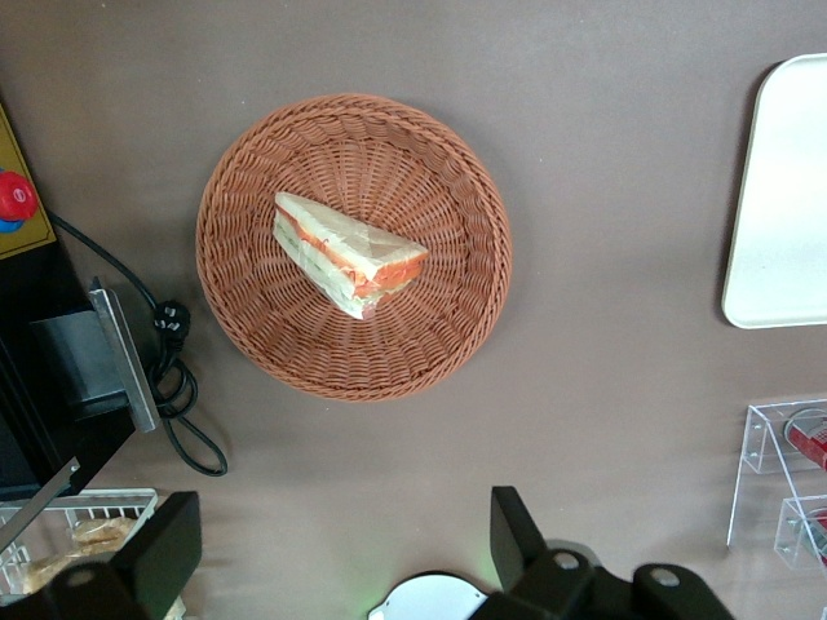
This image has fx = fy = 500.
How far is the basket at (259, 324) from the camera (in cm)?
45.2
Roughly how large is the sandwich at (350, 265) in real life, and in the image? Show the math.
True size ≈ 13.4 cm
Edges: (273, 234), (403, 287)
Apparent size = √((403 − 273)² + (287 − 234)²) = 140 px
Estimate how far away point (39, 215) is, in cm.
44.2
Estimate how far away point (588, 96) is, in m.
0.463
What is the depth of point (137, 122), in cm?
45.9
